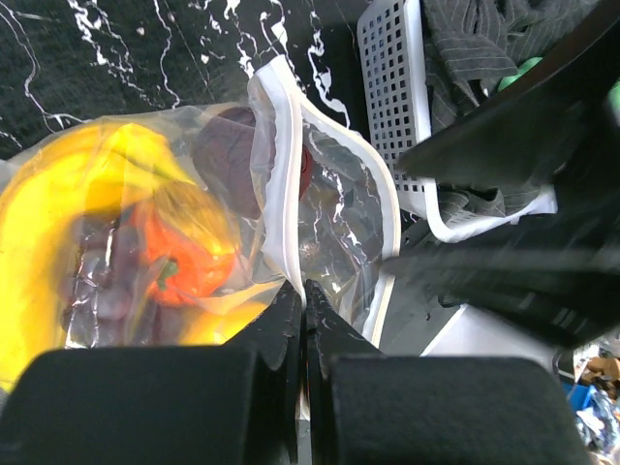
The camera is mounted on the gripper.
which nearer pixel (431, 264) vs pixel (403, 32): Pixel (431, 264).
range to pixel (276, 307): 10.9cm.
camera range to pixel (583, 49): 13.8cm.
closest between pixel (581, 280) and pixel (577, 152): Pixel (581, 280).
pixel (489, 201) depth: 36.1cm.
